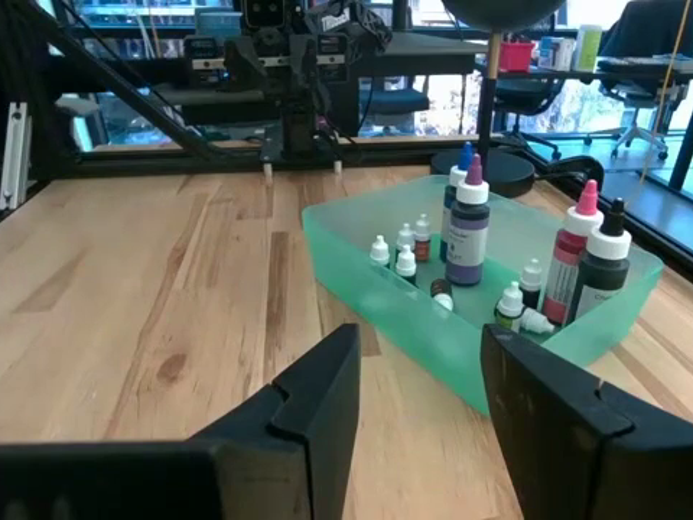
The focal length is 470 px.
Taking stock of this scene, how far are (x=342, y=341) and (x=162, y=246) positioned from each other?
470mm

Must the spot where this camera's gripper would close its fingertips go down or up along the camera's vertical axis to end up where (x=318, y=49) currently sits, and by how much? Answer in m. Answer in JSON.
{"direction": "up", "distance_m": 0.259}

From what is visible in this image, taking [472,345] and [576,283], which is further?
[576,283]

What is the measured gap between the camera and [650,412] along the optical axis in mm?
61

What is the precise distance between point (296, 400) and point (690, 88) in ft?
13.834

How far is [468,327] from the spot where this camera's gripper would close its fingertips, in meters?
0.181

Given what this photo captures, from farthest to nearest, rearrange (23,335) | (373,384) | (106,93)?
(106,93), (23,335), (373,384)

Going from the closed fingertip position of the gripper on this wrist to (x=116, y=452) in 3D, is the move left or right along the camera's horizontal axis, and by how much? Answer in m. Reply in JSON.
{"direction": "left", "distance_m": 0.036}

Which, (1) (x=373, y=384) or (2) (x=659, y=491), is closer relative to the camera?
(2) (x=659, y=491)

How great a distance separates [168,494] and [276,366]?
0.319 m

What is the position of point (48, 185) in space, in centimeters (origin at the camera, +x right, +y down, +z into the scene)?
(-41.7, -10.4, 68.7)

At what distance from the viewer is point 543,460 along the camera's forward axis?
7.2 centimetres

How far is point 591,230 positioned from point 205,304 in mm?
323

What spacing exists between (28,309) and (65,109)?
415 mm

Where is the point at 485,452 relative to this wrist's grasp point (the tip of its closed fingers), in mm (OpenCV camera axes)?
(65, 97, 167)

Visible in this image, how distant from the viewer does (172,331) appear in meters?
0.387

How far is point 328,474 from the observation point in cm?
7.2

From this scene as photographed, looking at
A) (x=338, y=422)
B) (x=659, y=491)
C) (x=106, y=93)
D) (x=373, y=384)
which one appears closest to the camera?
(x=659, y=491)

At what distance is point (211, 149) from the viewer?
0.726 m

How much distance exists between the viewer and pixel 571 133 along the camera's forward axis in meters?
3.655

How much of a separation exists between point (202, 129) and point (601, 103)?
3568 mm

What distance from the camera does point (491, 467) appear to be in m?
0.267

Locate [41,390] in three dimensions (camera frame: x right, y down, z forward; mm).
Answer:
(-207, 89, 332)

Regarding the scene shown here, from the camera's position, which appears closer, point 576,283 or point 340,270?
point 576,283

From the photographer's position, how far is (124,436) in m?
0.295

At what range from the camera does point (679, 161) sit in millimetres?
2817

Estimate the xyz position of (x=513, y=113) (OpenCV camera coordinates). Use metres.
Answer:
(1.243, -1.088, 3.400)
